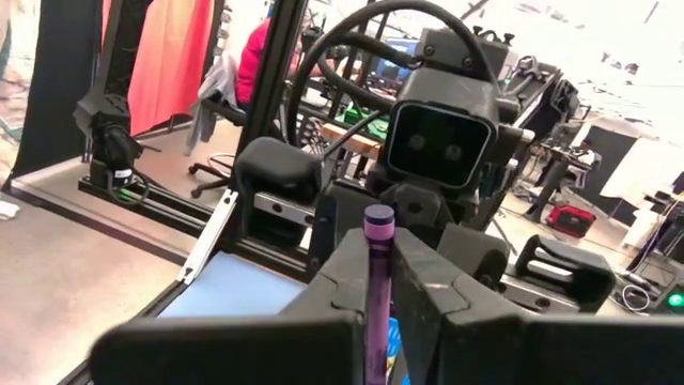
> How much farther off is point (x=590, y=190) than point (x=381, y=166) in metres? Just the number.
4.28
> Estimate the camera's range to point (x=67, y=330). Give it in metres. Just the number.
1.21
> How much distance separates the camera from point (x=566, y=90) in metres? Just the number.
0.42
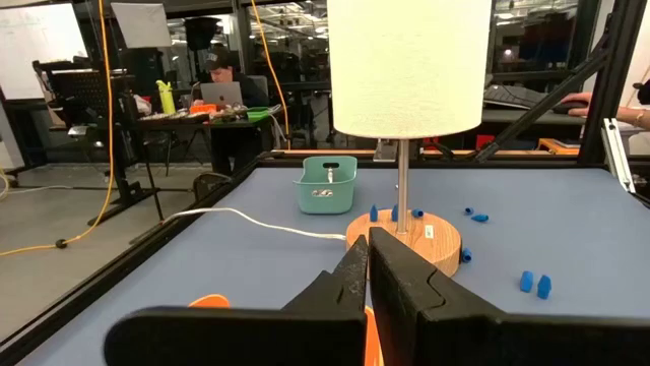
> How much farther off is point (x=31, y=33) than point (x=236, y=139) in metres? Just the number.
0.81
> Estimate the camera's range to point (x=417, y=110). Give it in metres. Just the number.
0.29
> How much distance separates the camera from point (x=489, y=218) in metres? Just the number.
0.50
